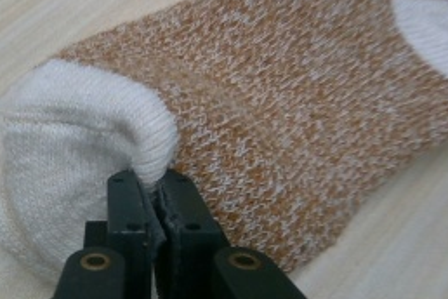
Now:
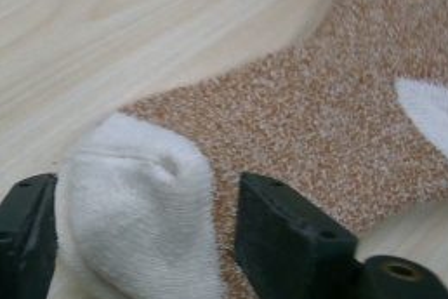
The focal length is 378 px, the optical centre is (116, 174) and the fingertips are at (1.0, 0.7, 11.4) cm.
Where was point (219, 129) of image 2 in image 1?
[186, 78]
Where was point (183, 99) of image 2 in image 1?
[137, 47]
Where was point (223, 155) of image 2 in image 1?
[195, 106]
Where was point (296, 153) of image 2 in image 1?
[280, 107]
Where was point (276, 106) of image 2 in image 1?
[252, 50]
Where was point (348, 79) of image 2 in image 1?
out of view
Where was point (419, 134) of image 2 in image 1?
[423, 63]
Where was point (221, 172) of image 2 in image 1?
[189, 134]
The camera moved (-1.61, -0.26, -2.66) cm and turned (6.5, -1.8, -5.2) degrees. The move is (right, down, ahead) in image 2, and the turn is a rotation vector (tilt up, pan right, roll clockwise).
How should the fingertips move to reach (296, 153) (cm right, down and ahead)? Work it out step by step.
Same point in image 1: (280, 107)
Lens distortion: too large to triangulate
Estimated depth ≈ 16.8 cm
Right of the camera = (x - centre x) × depth / focal length = (296 - 116) × 16.8 / 378 = 8.0 cm
Down from the camera = (y - centre y) × depth / focal length = (153 - 174) × 16.8 / 378 = -0.9 cm
From the fingertips = (right, down, depth) - fingertips = (8.0, -0.9, 16.8) - (1.0, 0.7, 11.4) = (7.0, -1.6, 5.4) cm
Would the fingertips close on that exact spot? no
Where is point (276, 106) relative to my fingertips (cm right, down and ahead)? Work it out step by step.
Same point in image 1: (252, 50)
Lens distortion: small
Without the rotation = (252, 50) rotated by (-6.5, 1.8, 5.2) degrees = (270, 108)
Parallax in x = 270 - 276 = -6 px, too small to triangulate
Estimated depth ≈ 17.6 cm
Right of the camera = (x - centre x) × depth / focal length = (276 - 116) × 17.6 / 378 = 7.4 cm
Down from the camera = (y - centre y) × depth / focal length = (106 - 174) × 17.6 / 378 = -3.2 cm
From the fingertips = (right, down, depth) - fingertips = (7.4, -3.2, 17.6) - (1.0, 0.7, 11.4) = (6.4, -3.9, 6.2) cm
Would the fingertips close on that exact spot? no
